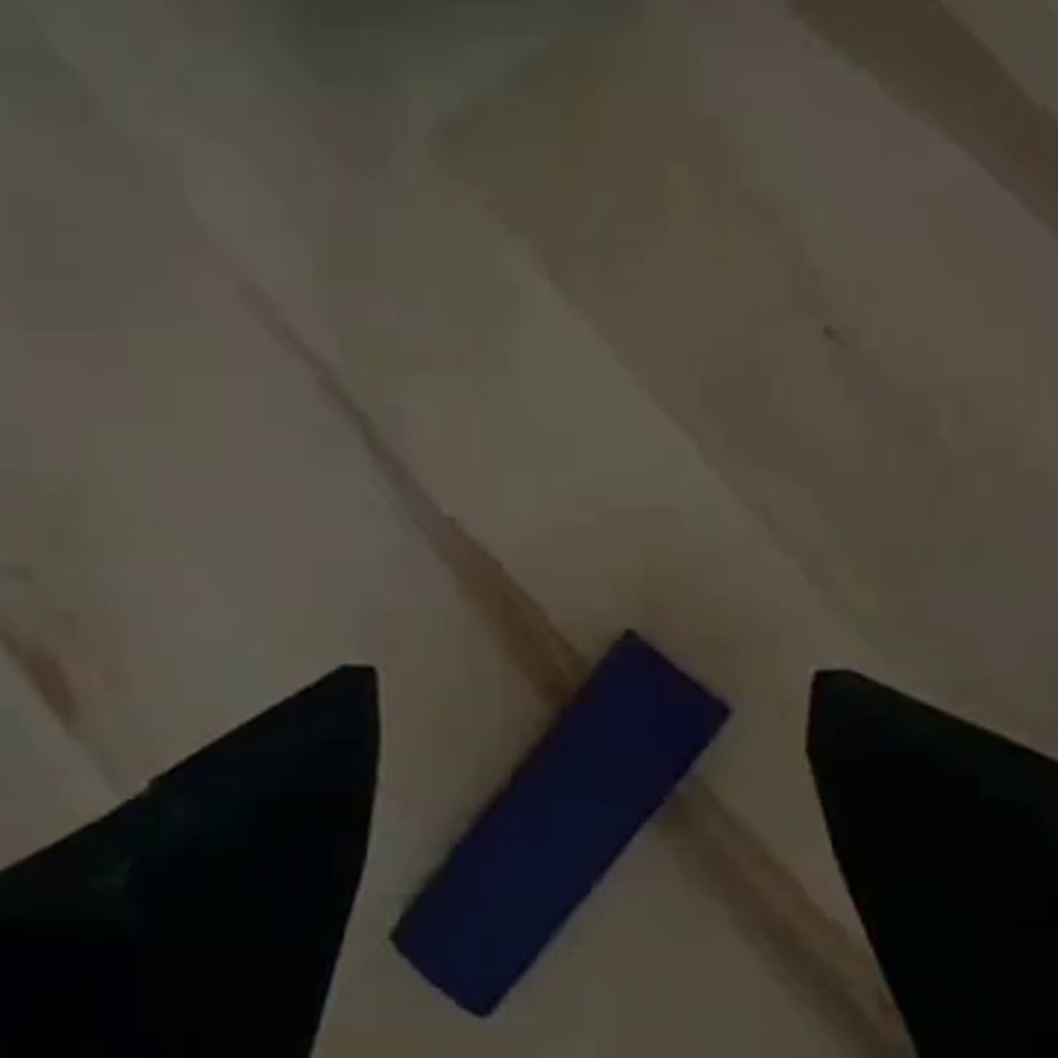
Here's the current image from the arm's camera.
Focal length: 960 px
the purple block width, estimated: 2.6 centimetres
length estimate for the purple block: 8.0 centimetres
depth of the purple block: 18.6 centimetres
